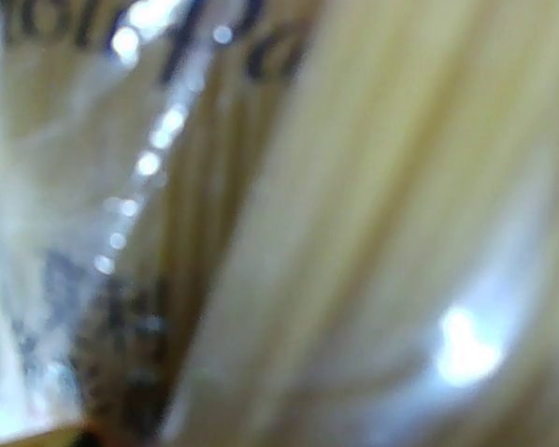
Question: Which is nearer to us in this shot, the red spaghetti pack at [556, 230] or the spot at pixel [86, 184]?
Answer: the red spaghetti pack at [556, 230]

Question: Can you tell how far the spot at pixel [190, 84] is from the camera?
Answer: around 2.6 inches

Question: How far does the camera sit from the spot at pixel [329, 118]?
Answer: around 2.1 inches

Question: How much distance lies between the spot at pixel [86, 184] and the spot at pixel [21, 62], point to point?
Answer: around 0.7 inches

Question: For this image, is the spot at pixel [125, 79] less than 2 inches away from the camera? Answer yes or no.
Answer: no

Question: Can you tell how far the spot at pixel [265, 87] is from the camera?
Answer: around 2.5 inches

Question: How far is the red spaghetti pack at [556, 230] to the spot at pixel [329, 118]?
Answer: around 0.8 inches

